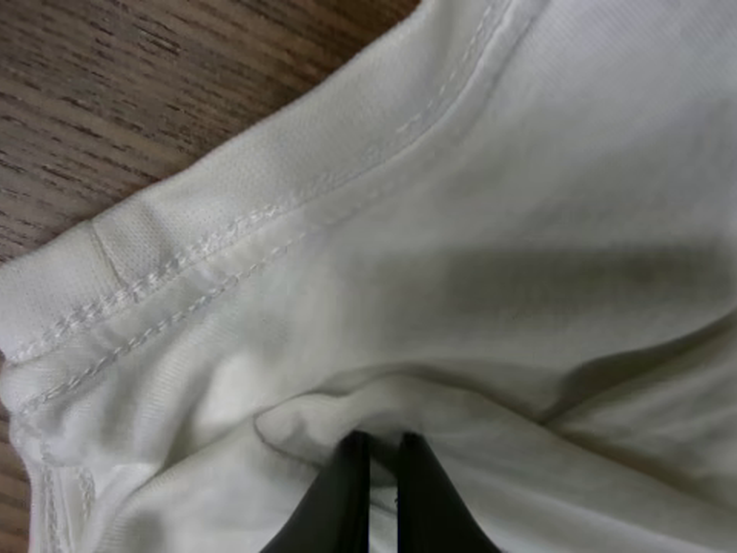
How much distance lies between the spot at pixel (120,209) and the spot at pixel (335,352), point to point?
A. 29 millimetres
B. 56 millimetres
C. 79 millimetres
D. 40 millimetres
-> D
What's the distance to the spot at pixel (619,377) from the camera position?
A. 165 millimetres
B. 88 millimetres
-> B
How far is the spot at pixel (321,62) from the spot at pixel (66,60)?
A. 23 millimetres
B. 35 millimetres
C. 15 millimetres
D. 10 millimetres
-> B
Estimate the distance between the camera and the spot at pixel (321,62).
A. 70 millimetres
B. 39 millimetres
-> A
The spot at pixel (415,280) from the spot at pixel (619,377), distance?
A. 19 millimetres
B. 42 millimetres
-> B
